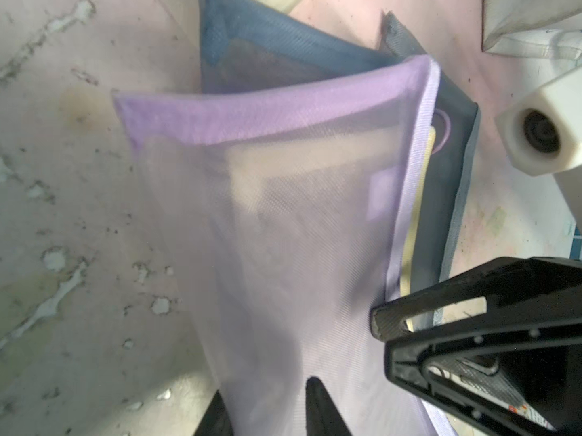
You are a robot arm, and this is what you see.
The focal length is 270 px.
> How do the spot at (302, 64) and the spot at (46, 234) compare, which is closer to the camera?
The spot at (46, 234) is closer to the camera.
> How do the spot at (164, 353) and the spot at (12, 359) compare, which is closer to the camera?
The spot at (12, 359) is closer to the camera.
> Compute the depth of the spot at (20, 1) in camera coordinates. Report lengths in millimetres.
Around 68 millimeters.
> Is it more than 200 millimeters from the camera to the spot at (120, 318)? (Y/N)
N
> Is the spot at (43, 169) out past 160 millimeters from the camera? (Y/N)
N
